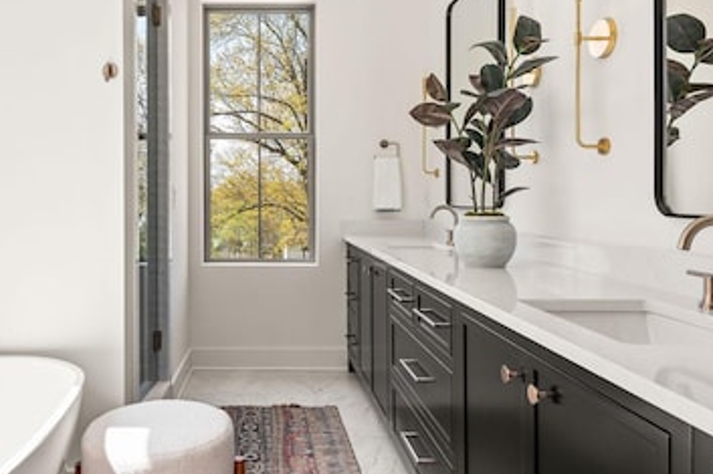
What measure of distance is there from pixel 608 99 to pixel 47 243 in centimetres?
190

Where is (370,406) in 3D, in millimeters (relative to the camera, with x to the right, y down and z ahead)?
(53, 877, 3402)

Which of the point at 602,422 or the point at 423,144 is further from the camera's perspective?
the point at 423,144

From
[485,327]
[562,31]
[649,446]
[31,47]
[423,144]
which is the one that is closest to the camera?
[649,446]

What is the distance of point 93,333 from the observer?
211 cm

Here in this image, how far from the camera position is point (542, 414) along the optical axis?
1.34m

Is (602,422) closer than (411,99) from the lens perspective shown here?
Yes

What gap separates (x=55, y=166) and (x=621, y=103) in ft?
6.01

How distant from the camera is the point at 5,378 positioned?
1925mm

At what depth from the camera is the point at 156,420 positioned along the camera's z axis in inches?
72.0

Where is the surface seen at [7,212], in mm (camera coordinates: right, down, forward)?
(-1221, -81, 2039)

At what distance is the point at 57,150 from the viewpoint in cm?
204

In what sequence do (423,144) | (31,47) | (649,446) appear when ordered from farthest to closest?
(423,144)
(31,47)
(649,446)

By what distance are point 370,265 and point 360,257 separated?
0.91 ft

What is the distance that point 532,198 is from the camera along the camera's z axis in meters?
2.64

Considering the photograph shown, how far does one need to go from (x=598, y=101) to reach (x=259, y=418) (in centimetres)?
209

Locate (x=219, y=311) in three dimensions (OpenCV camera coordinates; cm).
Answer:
(-88, 47, 394)

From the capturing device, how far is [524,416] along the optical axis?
1.42 m

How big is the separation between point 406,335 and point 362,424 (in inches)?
36.2

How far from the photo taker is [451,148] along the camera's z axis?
2.44m

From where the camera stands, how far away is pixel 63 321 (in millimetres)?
2092

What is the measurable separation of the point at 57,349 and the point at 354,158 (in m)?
2.33

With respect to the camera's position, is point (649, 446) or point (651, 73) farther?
point (651, 73)
